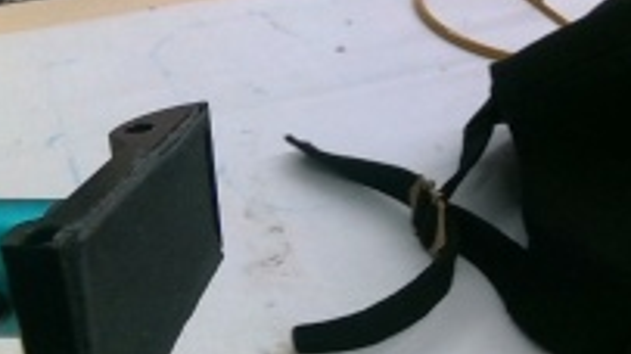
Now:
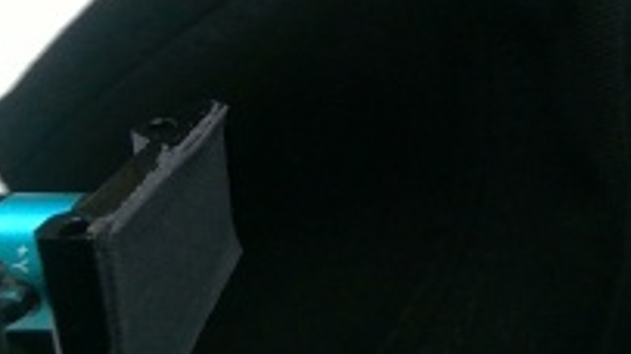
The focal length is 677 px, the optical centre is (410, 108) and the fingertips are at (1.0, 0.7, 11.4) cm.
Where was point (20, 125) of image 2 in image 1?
[515, 77]
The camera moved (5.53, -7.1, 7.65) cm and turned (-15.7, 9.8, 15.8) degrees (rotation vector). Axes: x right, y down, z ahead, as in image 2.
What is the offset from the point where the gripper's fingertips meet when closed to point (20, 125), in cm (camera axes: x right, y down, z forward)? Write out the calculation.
In image 1: (515, 77)
Lens distortion: small
Corrected for the turn = (515, 77) rotated by (15.7, -9.8, -15.8) degrees = (362, -126)
Disparity in x = 362 - 20 = 342 px
Pixels from centre = 362 - 410 = -48 px
Depth = (focal length × move right - pixels from centre × move ahead) / disparity = (677 × 5.53 - (-48) × 7.65) / 342 = (3743.81 - (-367.2)) / 342 = 4111.01 / 342 = 12.0 cm
Right of the camera = (x - centre x) × depth / focal length = (20 - 410) × 12.0 / 677 = -6.9 cm
Down from the camera = (y - centre y) × depth / focal length = (125 - 108) × 12.0 / 677 = 0.3 cm
From the fingertips = (right, down, depth) - fingertips = (-6.9, 0.3, 12.0) - (1.0, 0.7, 11.4) = (-7.9, -0.4, 0.6) cm
Between the fingers? no
